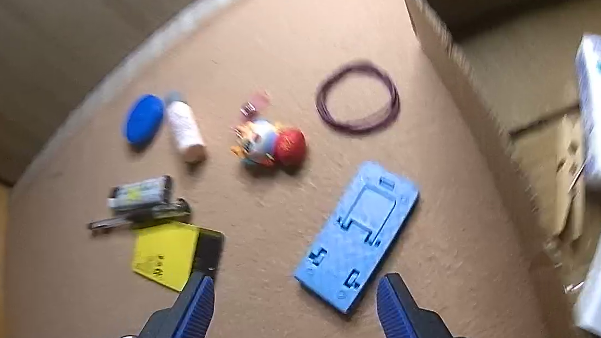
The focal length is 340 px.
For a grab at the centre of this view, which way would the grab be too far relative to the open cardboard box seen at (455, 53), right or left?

Left

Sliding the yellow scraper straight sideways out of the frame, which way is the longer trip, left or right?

Right

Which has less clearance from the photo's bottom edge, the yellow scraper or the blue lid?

The yellow scraper

